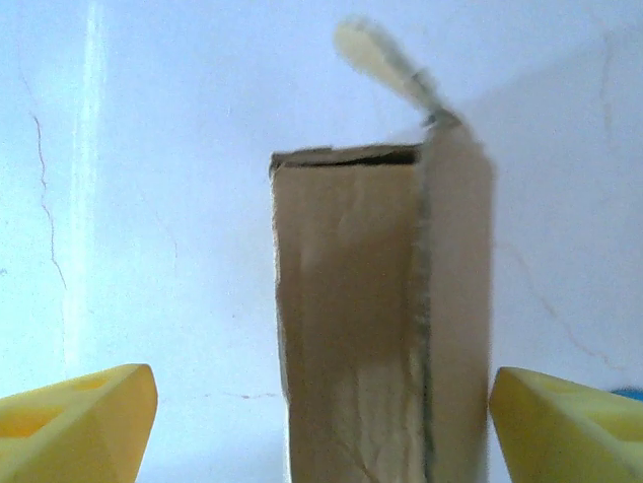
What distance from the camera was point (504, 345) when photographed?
0.887ft

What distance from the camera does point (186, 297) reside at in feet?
0.769

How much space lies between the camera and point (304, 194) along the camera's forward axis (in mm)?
89

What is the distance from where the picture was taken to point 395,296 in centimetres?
8.9

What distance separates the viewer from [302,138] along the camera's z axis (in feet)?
0.782

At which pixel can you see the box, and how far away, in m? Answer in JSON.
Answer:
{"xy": [362, 324], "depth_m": 0.090}

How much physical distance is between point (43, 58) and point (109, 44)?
0.035 metres

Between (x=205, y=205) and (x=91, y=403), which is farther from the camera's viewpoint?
(x=205, y=205)

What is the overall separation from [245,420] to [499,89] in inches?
10.40

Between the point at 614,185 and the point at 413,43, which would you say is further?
the point at 614,185

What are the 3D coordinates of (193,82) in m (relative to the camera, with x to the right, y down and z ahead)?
(-0.073, -0.091, 0.226)

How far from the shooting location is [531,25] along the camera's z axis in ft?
0.839

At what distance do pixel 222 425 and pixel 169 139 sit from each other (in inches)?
6.87

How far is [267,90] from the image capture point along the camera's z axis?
23.3 centimetres

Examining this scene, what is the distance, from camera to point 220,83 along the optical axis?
229 mm

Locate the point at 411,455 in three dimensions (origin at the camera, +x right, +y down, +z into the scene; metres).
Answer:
(0.021, 0.049, 0.091)

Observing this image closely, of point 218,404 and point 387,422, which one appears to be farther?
point 218,404

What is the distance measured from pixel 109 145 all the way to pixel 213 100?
0.209 feet
